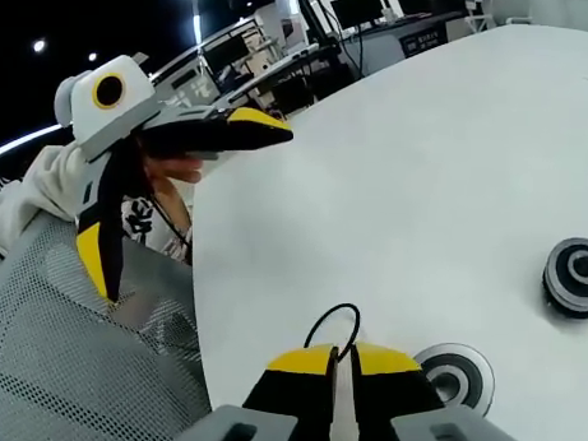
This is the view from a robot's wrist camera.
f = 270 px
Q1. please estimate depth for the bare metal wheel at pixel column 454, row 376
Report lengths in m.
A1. Approx. 0.079 m

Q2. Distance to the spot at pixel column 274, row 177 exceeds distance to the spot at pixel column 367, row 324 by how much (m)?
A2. Approx. 0.210 m

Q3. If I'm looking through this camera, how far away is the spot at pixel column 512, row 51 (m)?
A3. Approx. 0.331 m

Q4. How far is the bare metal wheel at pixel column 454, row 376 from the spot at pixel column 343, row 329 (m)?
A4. Approx. 0.074 m

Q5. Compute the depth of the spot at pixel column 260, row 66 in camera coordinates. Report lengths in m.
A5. Approx. 4.266 m

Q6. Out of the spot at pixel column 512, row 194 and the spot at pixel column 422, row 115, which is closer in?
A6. The spot at pixel column 512, row 194

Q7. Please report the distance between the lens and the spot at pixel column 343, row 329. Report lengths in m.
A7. Approx. 0.145 m

